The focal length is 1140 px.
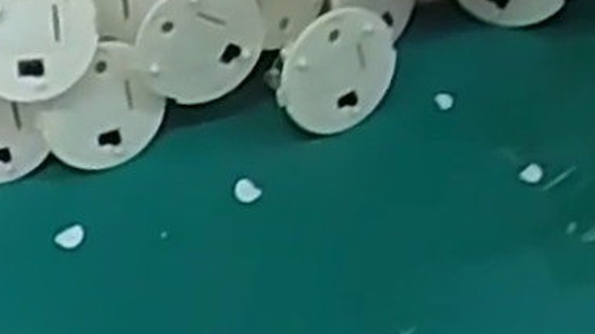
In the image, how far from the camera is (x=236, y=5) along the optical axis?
1.087ft

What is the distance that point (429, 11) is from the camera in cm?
38.9

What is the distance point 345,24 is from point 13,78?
0.322 feet

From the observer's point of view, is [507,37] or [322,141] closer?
[322,141]

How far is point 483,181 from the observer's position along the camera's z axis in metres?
0.348

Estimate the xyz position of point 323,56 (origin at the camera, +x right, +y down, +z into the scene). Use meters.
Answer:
(0.008, -0.033, 0.339)

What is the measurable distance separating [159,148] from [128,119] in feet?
0.042

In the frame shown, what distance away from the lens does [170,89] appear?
33.6cm

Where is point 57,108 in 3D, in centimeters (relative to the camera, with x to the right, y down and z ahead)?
(-7.0, -1.7, 32.6)

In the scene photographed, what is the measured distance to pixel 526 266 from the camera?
0.330 metres

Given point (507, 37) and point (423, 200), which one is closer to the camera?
point (423, 200)

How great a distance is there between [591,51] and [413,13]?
61mm

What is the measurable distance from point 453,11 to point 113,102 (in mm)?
125

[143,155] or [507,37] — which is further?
[507,37]

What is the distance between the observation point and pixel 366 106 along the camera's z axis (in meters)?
0.355

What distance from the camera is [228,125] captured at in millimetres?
352

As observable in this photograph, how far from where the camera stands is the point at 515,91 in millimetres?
372

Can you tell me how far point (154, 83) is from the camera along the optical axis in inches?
13.10

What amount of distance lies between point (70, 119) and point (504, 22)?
150 millimetres

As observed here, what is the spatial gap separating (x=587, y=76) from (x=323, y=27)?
0.099 metres

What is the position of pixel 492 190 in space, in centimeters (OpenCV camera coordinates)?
(5.9, 0.7, 34.5)
